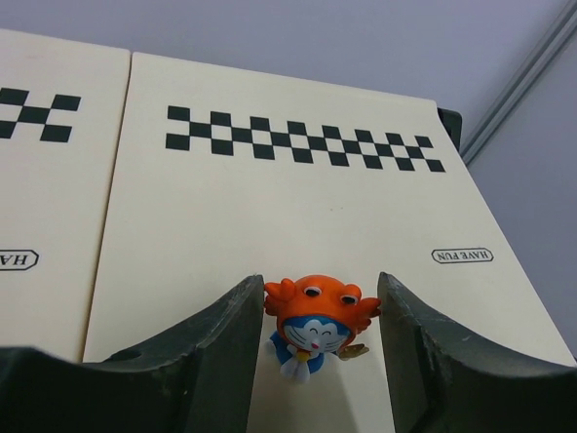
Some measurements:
[request] Lateral shift needed to align the end effector with the small orange toy (centimeters)?
[reply] Right: 0.1 cm
